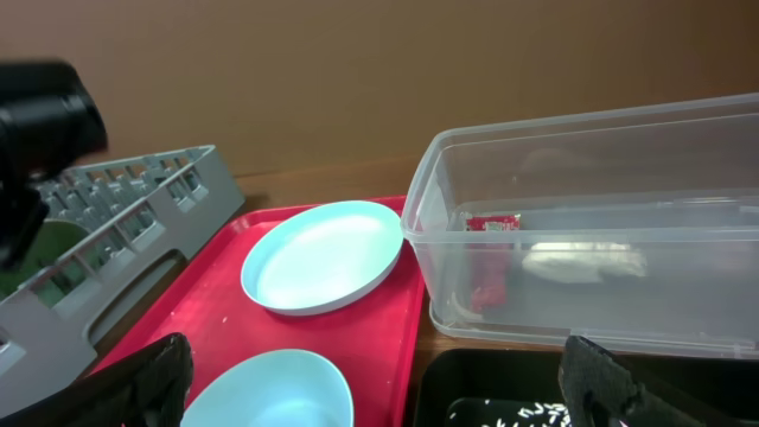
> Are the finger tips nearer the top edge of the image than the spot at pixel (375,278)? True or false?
False.
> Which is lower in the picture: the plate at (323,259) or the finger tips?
The finger tips are lower in the picture.
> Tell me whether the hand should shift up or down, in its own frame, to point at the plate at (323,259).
In the end effector's frame, pointing straight at the plate at (323,259) requires the gripper to move down.
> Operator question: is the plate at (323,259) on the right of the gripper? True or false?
false
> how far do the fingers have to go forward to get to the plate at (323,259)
Ignoring sideways offset, the plate at (323,259) is ahead of the fingertips along the gripper's axis by 29.7 cm.
